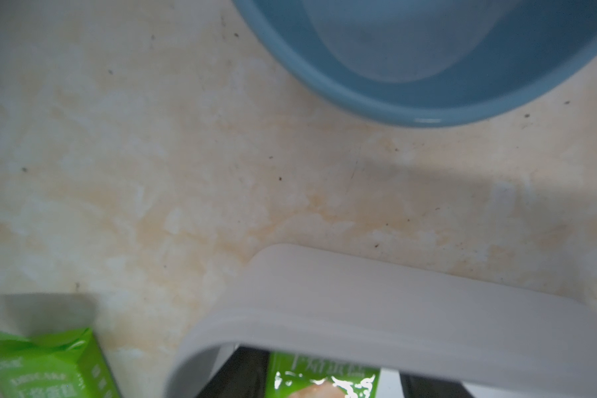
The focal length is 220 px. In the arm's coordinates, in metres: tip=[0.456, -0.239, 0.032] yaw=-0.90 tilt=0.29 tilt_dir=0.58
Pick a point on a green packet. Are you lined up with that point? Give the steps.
Green packet: at (301, 376)
Where the gripper would land: (323, 332)
Error right in the picture ≈ -0.009 m
Error up in the picture ≈ -0.006 m
Picture right, in the arm's axes = (cos(yaw), sin(yaw)) = (cos(-0.90), sin(-0.90)) = (0.622, -0.783)
Picture up, in the arm's axes = (-sin(yaw), cos(yaw)) = (0.783, 0.622)
Move = error right × picture right + error up × picture up = -0.009 × (0.622, -0.783) + (-0.006) × (0.783, 0.622) = (-0.010, 0.003) m
New position = tip + move = (0.456, -0.239) + (-0.010, 0.003) = (0.446, -0.236) m
Length of the move = √((-0.010)² + 0.003²) = 0.010 m
Lined up (within 0.02 m)? 0.010 < 0.02, so yes
